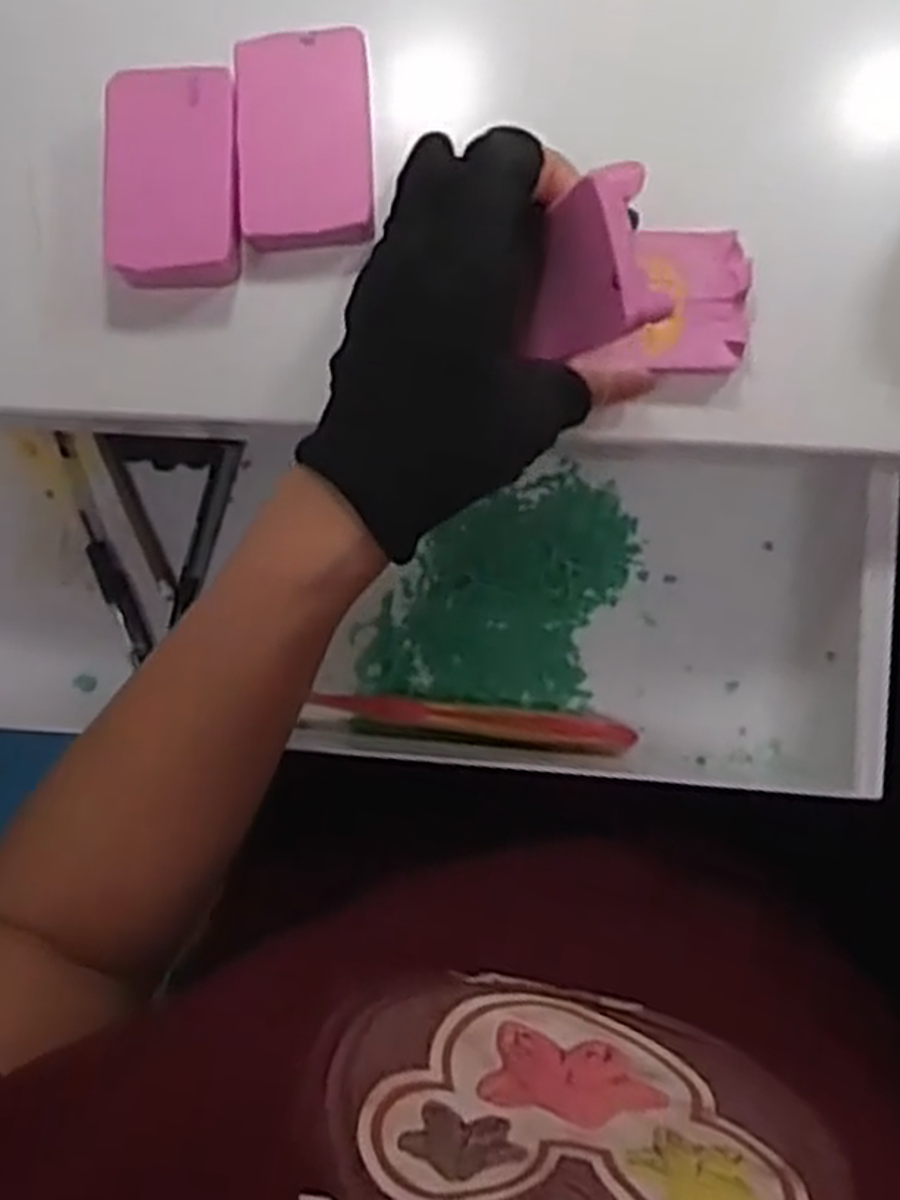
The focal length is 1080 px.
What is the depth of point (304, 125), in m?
0.38
